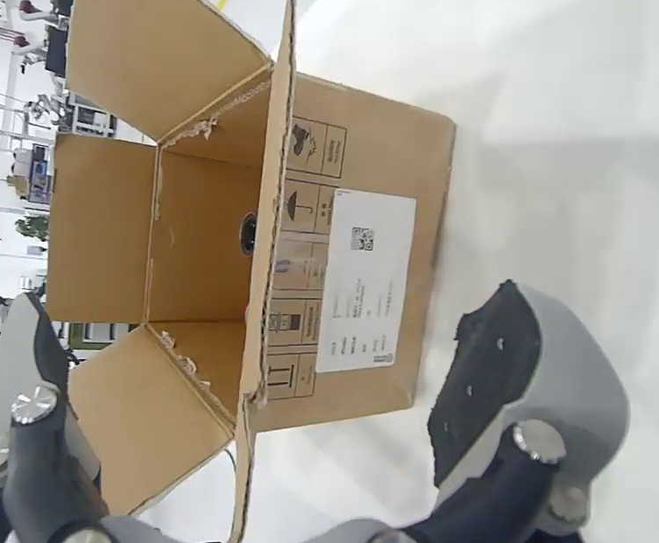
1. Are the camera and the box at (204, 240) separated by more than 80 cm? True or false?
False
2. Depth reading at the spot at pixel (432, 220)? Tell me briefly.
Roughly 34.3 cm from the viewpoint.
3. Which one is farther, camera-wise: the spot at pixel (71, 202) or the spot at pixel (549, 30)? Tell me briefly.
Probably the spot at pixel (71, 202).
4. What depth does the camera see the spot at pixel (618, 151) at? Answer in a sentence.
The spot at pixel (618, 151) sits about 25.2 cm away.
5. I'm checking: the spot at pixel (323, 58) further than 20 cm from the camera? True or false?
True
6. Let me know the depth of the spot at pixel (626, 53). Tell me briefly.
Around 24.9 cm.
